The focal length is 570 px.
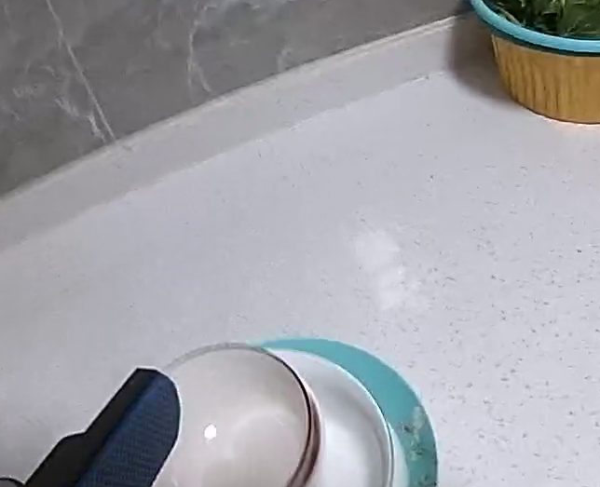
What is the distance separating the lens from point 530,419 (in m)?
0.37

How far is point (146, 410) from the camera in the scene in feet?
0.35

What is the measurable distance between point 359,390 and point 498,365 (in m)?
0.13

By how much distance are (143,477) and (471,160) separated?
1.731 ft

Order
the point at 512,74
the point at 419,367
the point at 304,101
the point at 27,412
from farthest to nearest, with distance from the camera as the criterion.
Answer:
the point at 304,101
the point at 512,74
the point at 27,412
the point at 419,367

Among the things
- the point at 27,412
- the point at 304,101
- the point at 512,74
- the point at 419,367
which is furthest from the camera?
the point at 304,101

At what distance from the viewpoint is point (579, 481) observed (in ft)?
1.06

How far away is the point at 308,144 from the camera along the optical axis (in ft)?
2.16

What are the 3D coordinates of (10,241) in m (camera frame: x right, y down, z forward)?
(-0.388, 0.002, 0.693)

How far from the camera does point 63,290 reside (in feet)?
1.99

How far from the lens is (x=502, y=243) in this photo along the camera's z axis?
0.48 metres

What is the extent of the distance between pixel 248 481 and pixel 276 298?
24.0 centimetres

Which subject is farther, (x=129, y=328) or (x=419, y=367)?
(x=129, y=328)

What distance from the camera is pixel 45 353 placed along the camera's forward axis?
0.55 meters

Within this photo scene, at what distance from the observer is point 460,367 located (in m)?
0.41

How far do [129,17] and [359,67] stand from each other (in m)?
0.28

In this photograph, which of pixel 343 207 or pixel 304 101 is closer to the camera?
pixel 343 207

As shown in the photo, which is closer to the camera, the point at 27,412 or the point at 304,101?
the point at 27,412

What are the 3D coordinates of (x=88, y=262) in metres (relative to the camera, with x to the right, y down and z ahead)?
(-0.244, 0.023, 0.626)

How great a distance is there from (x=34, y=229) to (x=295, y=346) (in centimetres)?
45.8

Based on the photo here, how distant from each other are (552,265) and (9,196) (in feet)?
2.07

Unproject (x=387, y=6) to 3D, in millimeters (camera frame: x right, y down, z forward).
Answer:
(97, -283, 635)

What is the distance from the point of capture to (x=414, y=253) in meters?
0.51
